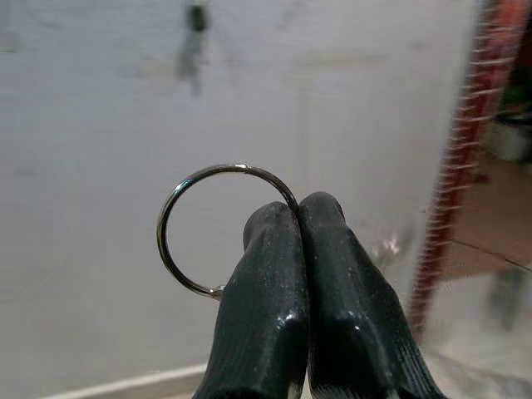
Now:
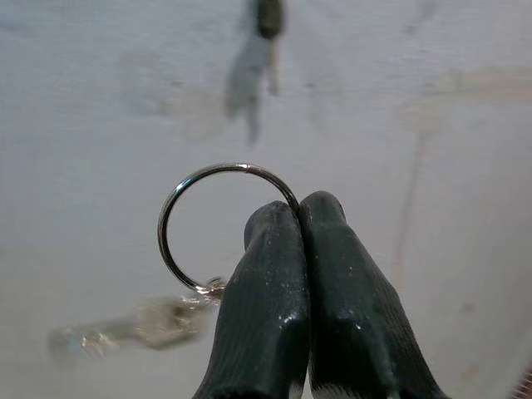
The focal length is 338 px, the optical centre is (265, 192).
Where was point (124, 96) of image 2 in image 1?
[117, 66]
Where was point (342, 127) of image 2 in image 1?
[250, 87]
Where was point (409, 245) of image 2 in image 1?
[309, 172]
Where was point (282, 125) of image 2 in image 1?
[213, 85]
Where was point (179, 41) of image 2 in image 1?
[148, 34]
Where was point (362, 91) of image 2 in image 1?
[259, 63]
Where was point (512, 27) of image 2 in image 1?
[341, 26]
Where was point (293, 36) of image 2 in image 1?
[213, 31]
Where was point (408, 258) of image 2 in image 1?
[311, 183]
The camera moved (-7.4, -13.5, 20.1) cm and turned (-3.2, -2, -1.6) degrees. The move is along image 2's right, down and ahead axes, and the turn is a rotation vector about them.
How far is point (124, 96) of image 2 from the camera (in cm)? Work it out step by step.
In image 1: (117, 66)
Lens distortion: small
With the camera's turn undone = (117, 66) rotated by (3.2, 2, 1.6) degrees = (131, 42)
Shift in y = 42 − 96 = -54 px
Pixels from centre = 42 − 192 = -150 px
Depth = (focal length × move down − pixels from centre × move ahead) / shift = (338 × (-13.5) − (-150) × 20.1) / (-54) = (-4563 − (-3015)) / (-54) = -1548 / (-54) = 28.7 cm
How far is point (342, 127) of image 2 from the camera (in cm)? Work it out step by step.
In image 1: (250, 87)
Lens distortion: small
With the camera's turn undone = (250, 87) rotated by (3.2, 2, 1.6) degrees = (265, 66)
Shift in x = 265 − 342 = -77 px
Pixels from centre = 265 − 265 = 0 px
Depth = (focal length × move right − pixels from centre × move ahead) / shift = (338 × (-7.4) − 0 × 20.1) / (-77) = (-2501.2 − 0) / (-77) = -2501.2 / (-77) = 32.5 cm
